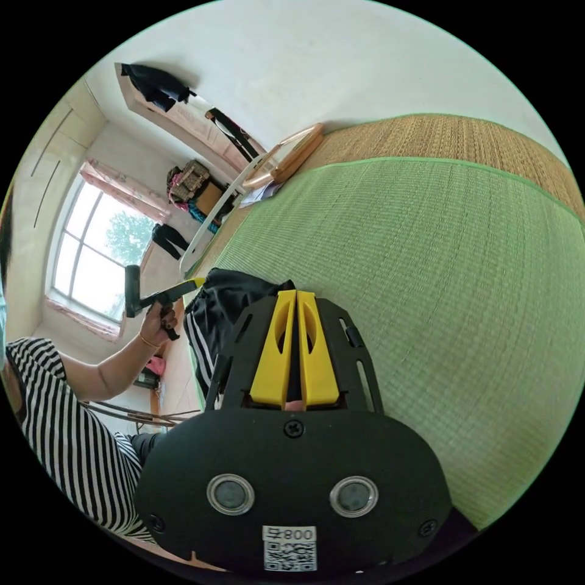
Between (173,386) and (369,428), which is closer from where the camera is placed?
(369,428)

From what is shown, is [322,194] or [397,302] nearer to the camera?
[397,302]

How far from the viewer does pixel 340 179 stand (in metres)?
0.35

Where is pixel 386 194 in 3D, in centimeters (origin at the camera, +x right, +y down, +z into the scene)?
(16.3, -18.6, 25.0)

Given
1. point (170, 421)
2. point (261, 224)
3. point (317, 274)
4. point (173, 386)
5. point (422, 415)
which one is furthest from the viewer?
point (173, 386)

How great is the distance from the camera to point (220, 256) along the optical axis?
2.095 feet

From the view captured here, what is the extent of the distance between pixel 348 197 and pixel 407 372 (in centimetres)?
32.3

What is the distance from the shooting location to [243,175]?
31.55 inches

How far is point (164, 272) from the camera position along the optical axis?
7.920 ft

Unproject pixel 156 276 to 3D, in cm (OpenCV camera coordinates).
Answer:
(-238.5, -35.4, 235.5)

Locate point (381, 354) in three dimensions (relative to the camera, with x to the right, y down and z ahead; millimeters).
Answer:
(99, 65, 176)

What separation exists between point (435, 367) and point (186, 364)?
2.42 meters

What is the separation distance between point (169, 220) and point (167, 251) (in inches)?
20.89

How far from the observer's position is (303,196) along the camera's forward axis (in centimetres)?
41.7

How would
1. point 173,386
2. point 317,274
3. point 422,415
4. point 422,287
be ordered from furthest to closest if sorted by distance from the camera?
point 173,386
point 317,274
point 422,287
point 422,415

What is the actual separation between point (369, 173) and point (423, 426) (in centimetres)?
43.4

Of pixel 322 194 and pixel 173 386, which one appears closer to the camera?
pixel 322 194

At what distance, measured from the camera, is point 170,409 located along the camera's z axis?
1833mm

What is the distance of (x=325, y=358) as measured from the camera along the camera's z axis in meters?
0.07

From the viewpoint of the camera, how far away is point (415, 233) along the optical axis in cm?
19.5

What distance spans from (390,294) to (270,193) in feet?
1.79

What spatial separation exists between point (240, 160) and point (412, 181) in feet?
5.57

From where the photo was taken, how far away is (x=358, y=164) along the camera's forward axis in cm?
32.8
